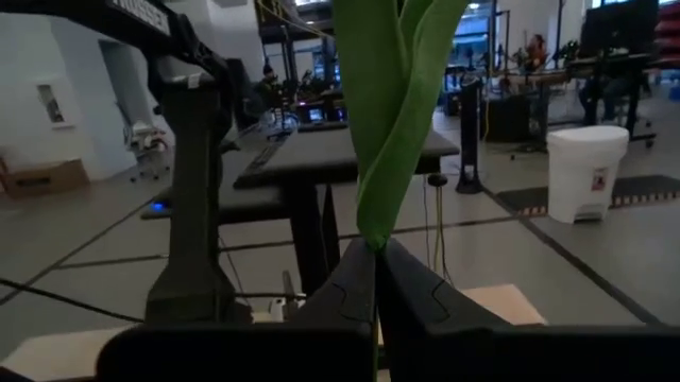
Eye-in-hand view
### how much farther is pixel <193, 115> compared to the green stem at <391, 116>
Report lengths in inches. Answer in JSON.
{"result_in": 12.1}

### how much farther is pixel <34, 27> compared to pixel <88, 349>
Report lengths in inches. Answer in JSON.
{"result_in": 145.0}

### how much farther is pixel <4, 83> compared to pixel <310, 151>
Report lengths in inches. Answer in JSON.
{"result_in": 133.5}

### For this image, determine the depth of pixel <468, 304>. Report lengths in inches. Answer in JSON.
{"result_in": 2.5}

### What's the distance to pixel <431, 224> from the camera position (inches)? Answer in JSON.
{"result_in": 105.5}

